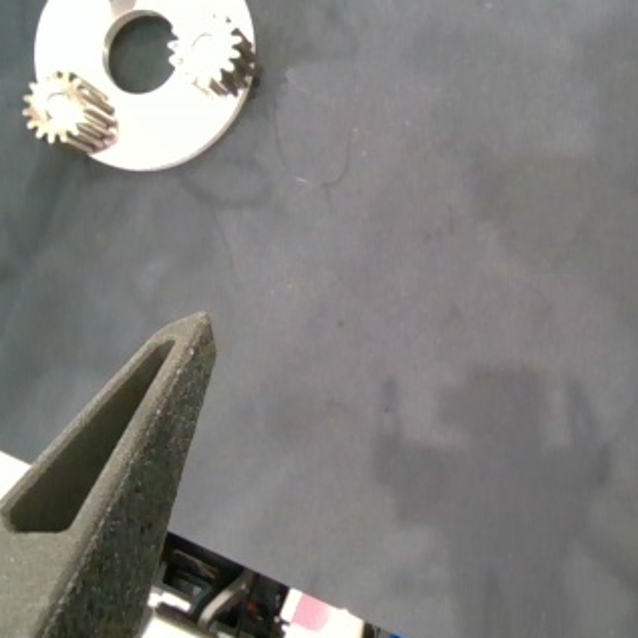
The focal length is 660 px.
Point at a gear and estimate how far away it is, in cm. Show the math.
Pixel: (67, 111)
Opposite edges: (62, 143), (81, 80)
Apparent span = √((81 - 62)² + (143 - 80)²) = 66 px
Real span ≈ 3.9 cm
Distance = focal length × real span / apparent span = 660 × 3.9 / 66 = 39.0 cm
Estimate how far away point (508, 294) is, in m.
0.37
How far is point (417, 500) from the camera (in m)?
0.38
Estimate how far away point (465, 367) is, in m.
0.38
